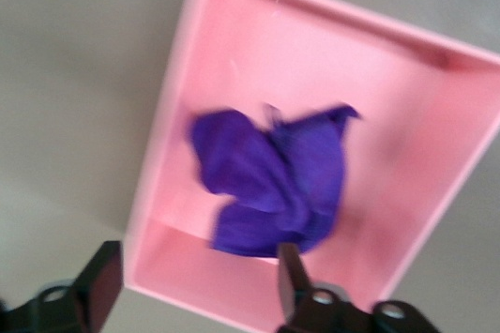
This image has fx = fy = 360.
What left/right and up/down correction puts the pink bin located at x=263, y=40 dead ahead of the jaws? No need to be exact.
right: 5 centimetres / up: 12 centimetres
How far forward along the gripper's axis does the pink bin sit relative to the gripper's fingertips? No need to be exact.
22 centimetres
How far past the fingertips, in the pointing direction, is the deep purple fabric cloth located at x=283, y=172? No need to be exact.
20 centimetres
Relative to my fingertips, how far to the side is the deep purple fabric cloth? No need to be exact.
right: 7 centimetres
